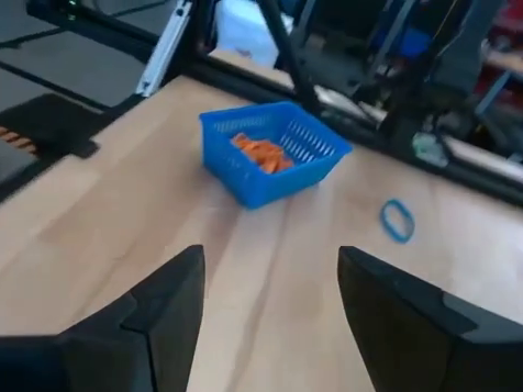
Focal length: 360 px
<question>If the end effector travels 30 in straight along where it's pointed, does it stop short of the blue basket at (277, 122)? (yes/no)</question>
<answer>No</answer>
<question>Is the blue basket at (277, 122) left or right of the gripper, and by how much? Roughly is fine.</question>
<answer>Right: 0.04 m</answer>
